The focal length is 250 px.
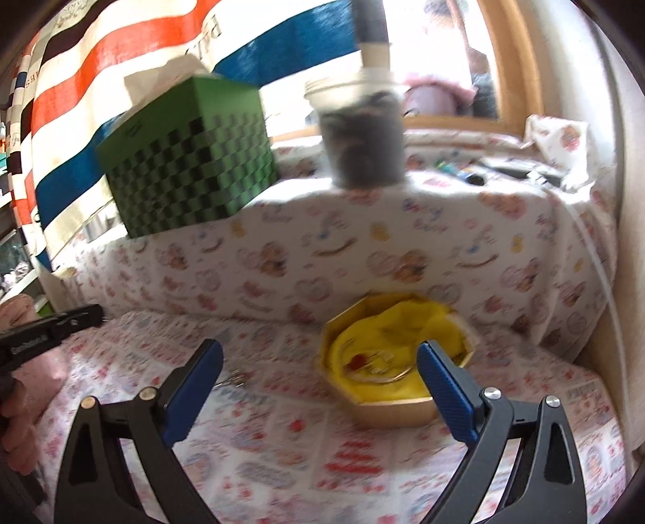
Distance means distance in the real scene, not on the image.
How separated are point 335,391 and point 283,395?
0.176 ft

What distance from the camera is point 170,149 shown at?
0.166 metres

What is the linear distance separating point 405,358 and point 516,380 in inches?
4.56

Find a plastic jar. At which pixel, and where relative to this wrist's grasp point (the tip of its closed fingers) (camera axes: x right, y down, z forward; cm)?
[363,133], offset (3.3, -14.8, 4.6)

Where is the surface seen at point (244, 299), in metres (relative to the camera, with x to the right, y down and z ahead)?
(-0.091, 0.033, 0.280)

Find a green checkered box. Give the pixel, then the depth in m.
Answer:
(190, 169), 0.176 m

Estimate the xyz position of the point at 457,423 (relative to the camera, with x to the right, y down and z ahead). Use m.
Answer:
(0.046, 0.051, 0.063)

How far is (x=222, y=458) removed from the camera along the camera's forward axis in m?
0.142

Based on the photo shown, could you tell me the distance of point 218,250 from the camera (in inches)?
9.62

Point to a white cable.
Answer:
(601, 270)

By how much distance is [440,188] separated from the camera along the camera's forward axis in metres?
0.177

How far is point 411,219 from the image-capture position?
0.594 feet

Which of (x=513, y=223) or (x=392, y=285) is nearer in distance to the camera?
(x=513, y=223)

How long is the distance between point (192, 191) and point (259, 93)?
15.6 centimetres

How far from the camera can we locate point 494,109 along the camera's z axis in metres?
0.238

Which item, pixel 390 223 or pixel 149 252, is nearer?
pixel 390 223

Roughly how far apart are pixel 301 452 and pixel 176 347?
0.205 metres

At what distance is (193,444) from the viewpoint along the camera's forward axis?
0.153 metres

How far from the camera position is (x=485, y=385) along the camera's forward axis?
16.3 centimetres

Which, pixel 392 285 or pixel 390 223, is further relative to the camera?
pixel 392 285
